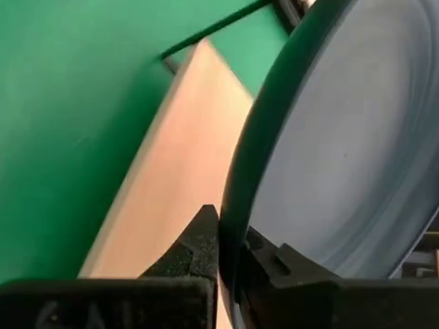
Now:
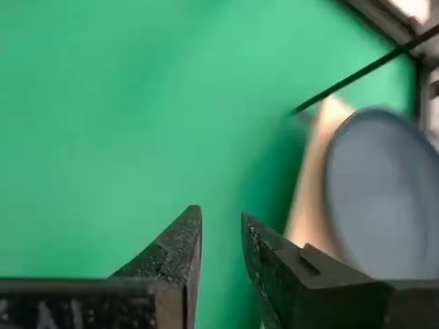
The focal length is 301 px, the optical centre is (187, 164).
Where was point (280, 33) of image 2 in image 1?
out of view
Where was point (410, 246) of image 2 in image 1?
hidden
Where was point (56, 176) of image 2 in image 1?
out of view
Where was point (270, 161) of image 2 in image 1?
[109, 122]
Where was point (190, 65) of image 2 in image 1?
out of view
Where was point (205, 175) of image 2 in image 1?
out of view
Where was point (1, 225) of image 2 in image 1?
out of view
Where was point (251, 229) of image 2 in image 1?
on the gripper
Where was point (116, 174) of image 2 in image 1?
out of view
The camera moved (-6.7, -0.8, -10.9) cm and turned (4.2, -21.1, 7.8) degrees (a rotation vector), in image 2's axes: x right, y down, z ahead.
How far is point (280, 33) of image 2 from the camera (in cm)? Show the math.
Match in image 1: out of view, so can't triangulate
Estimated depth ≈ 37.4 cm
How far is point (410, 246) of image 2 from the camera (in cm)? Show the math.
Match in image 1: hidden, so can't triangulate
Estimated depth ≈ 31.5 cm
